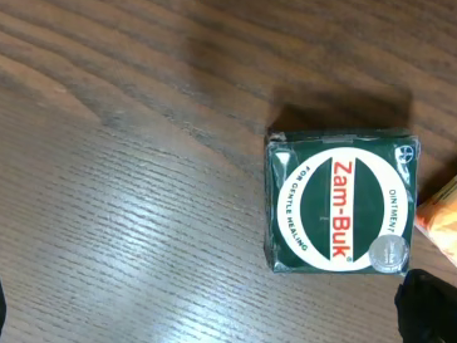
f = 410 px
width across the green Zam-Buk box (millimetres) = 62
